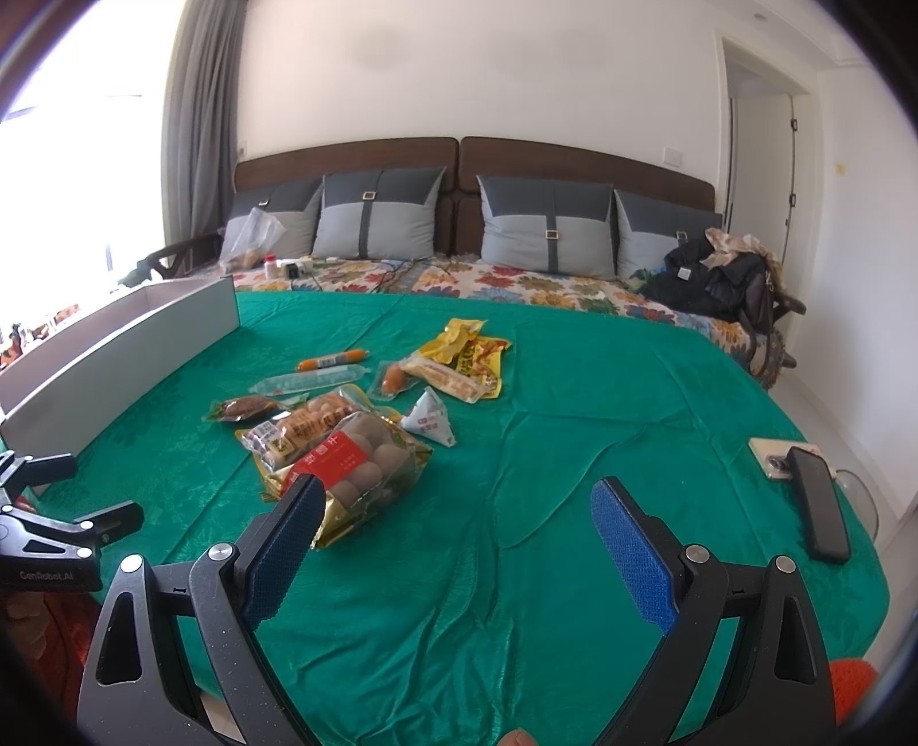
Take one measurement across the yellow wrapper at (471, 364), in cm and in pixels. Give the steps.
Physical span ≈ 5.7 cm
Edges: (455, 361), (500, 370)
Span in the image = √((500 - 455)² + (370 - 361)²) = 46 px
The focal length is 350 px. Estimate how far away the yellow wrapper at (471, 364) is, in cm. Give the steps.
Distance from the camera = focal length × physical span / span in the image = 350 × 5.7 / 46 = 43.4 cm
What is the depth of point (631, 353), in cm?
51.7
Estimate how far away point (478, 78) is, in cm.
126.0
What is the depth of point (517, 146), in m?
1.327
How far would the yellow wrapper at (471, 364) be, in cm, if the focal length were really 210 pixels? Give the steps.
Distance from the camera = focal length × physical span / span in the image = 210 × 5.7 / 46 = 26.0 cm
